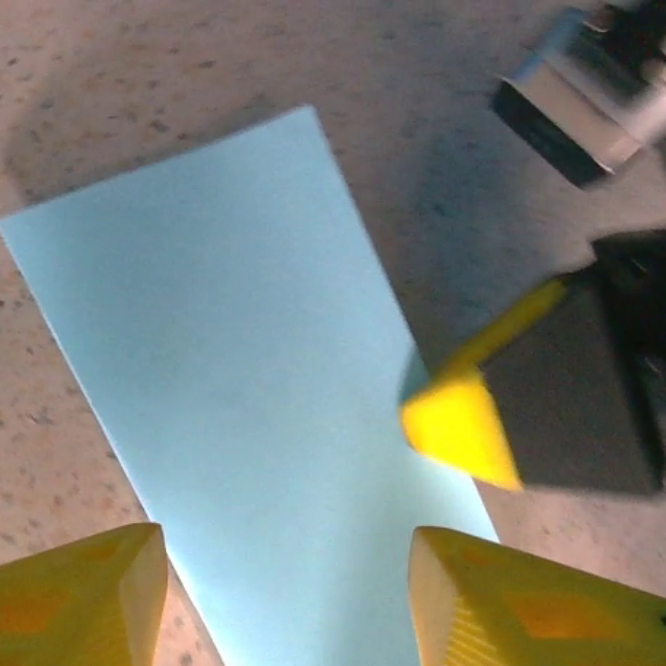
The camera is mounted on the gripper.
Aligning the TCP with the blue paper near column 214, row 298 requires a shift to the left.
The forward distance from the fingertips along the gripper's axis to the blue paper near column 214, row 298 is 91 millimetres.
